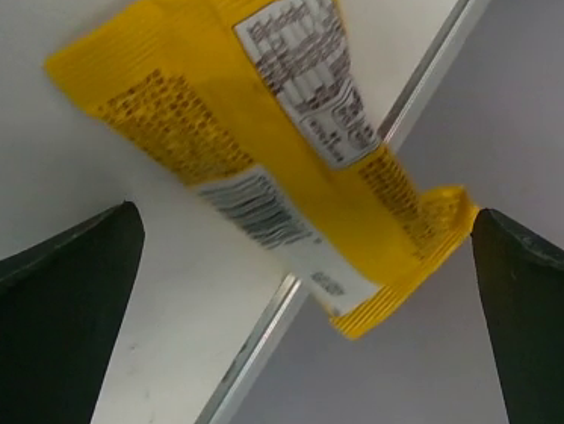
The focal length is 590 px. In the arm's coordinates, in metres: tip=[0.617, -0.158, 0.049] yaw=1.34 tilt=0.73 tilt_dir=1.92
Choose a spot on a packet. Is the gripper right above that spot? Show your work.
Packet: at (223, 73)
Where the gripper would land: (303, 209)
Offset right in the image ≈ -0.016 m
Offset up in the image ≈ 0.038 m
Image right, in the arm's axes = (cos(yaw), sin(yaw)) = (cos(1.34), sin(1.34)) = (0.229, 0.973)
Image up, in the arm's axes = (-sin(yaw), cos(yaw)) = (-0.973, 0.229)
Move = offset right × image right + offset up × image up = -0.016 × (0.229, 0.973) + 0.038 × (-0.973, 0.229) = (-0.041, -0.007) m
Target = tip + move = (0.617, -0.158) + (-0.041, -0.007) = (0.576, -0.165) m
Distance to move = √((-0.041)² + (-0.007)²) = 0.042 m
Lined up (within 0.02 m)? 0.042 ≥ 0.02, so no
